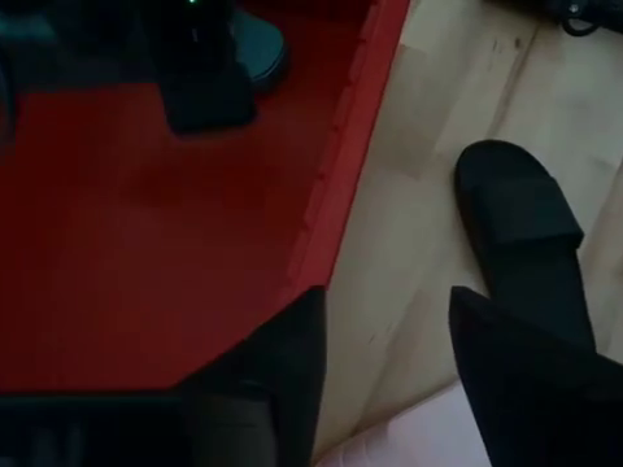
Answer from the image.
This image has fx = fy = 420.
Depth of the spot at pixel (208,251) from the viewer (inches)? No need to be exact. Looks like 18 in.
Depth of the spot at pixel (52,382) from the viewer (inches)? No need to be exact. Looks like 17 in.
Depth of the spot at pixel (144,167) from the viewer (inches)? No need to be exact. Looks like 18 in.
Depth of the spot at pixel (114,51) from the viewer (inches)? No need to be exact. Looks like 11 in.
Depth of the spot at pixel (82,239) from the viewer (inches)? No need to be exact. Looks like 18 in.
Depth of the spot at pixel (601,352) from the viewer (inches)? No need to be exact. Looks like 15 in.
